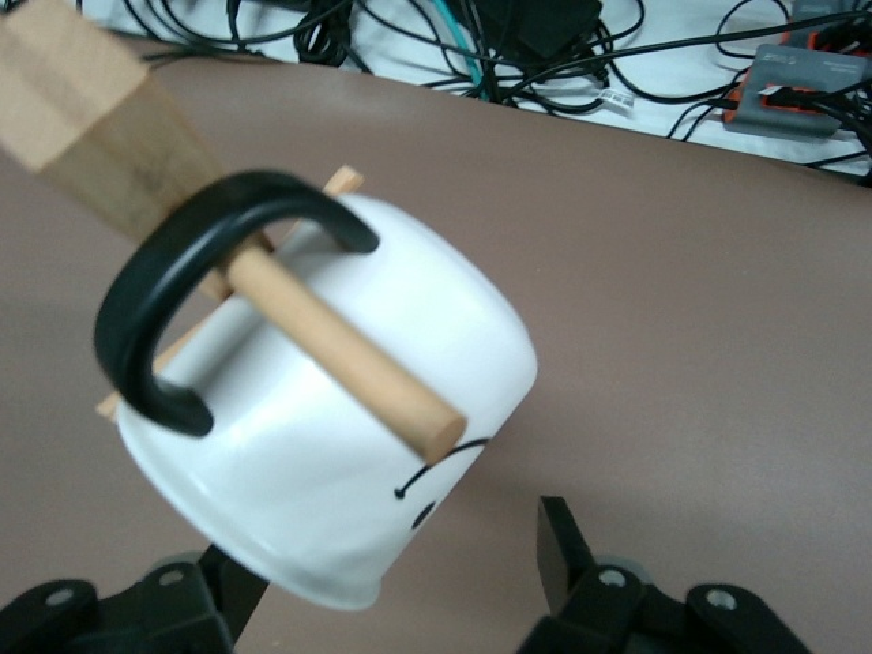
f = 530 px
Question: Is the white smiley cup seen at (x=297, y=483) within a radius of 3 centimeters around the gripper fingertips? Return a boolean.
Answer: False

